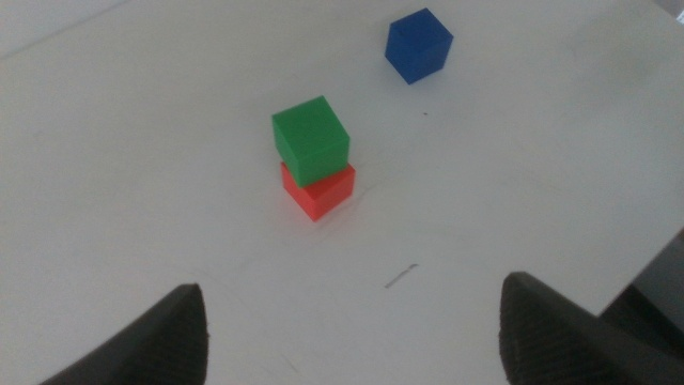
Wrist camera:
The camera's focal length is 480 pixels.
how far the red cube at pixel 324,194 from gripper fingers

31.9 cm

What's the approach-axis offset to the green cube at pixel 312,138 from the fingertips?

28.5 cm

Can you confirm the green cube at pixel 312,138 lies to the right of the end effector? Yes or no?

no

